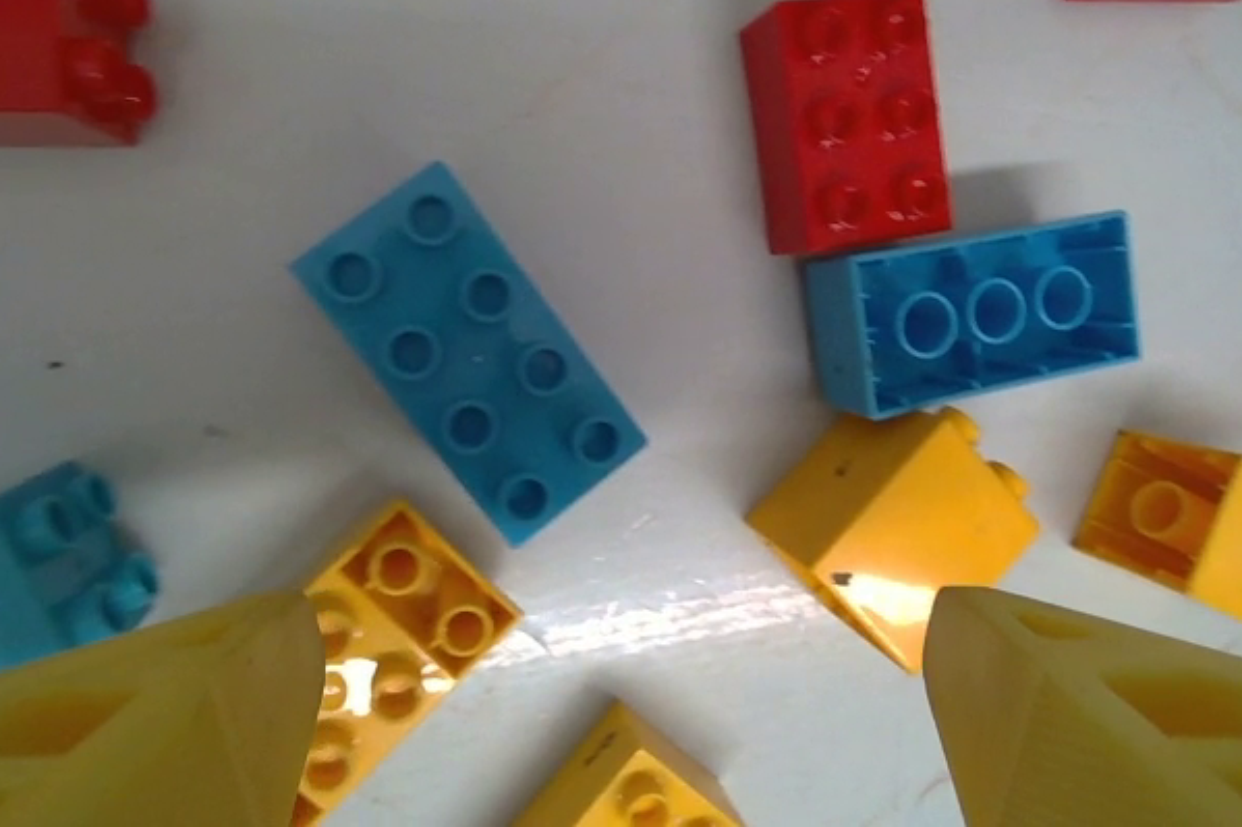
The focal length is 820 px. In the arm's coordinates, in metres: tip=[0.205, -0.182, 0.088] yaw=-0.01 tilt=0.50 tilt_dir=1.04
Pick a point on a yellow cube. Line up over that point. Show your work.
Yellow cube: at (1180, 510)
Where the gripper would land: (545, 522)
Gap right in the image ≈ 0.139 m
Gap up in the image ≈ -0.009 m
Image right, in the arm's axes = (cos(yaw), sin(yaw)) = (cos(-0.01), sin(-0.01)) = (1.000, -0.010)
Image up, in the arm's axes = (-sin(yaw), cos(yaw)) = (0.010, 1.000)
Move = gap right · image right + gap up · image up = 0.139 · (1.000, -0.010) + (-0.009) · (0.010, 1.000) = (0.139, -0.010) m
New position = tip + move = (0.205, -0.182) + (0.139, -0.010) = (0.344, -0.192) m
Length of the move = √(0.139² + (-0.010)²) = 0.139 m
Lined up already (within 0.02 m)? 0.139 ≥ 0.02, so no
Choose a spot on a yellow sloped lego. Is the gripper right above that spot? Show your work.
Yellow sloped lego: at (894, 510)
Where the gripper would land: (545, 522)
Gap right in the image ≈ 0.062 m
Gap up in the image ≈ 0.000 m
Image right, in the arm's axes = (cos(yaw), sin(yaw)) = (cos(-0.01), sin(-0.01)) = (1.000, -0.010)
Image up, in the arm's axes = (-sin(yaw), cos(yaw)) = (0.010, 1.000)
Move = gap right · image right + gap up · image up = 0.062 · (1.000, -0.010) + 0.000 · (0.010, 1.000) = (0.062, -0.001) m
New position = tip + move = (0.205, -0.182) + (0.062, -0.001) = (0.267, -0.183) m
Length of the move = √(0.062² + (-0.001)²) = 0.062 m
Lined up (within 0.02 m)? 0.062 ≥ 0.02, so no
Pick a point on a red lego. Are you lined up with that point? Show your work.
Red lego: at (42, 9)
Where the gripper would land: (545, 522)
Gap right in the image ≈ -0.073 m
Gap up in the image ≈ 0.081 m
Image right, in the arm's axes = (cos(yaw), sin(yaw)) = (cos(-0.01), sin(-0.01)) = (1.000, -0.010)
Image up, in the arm's axes = (-sin(yaw), cos(yaw)) = (0.010, 1.000)
Move = gap right · image right + gap up · image up = -0.073 · (1.000, -0.010) + 0.081 · (0.010, 1.000) = (-0.072, 0.082) m
New position = tip + move = (0.205, -0.182) + (-0.072, 0.082) = (0.133, -0.100) m
Length of the move = √((-0.072)² + 0.082²) = 0.109 m
Lined up (within 0.02 m)? 0.109 ≥ 0.02, so no
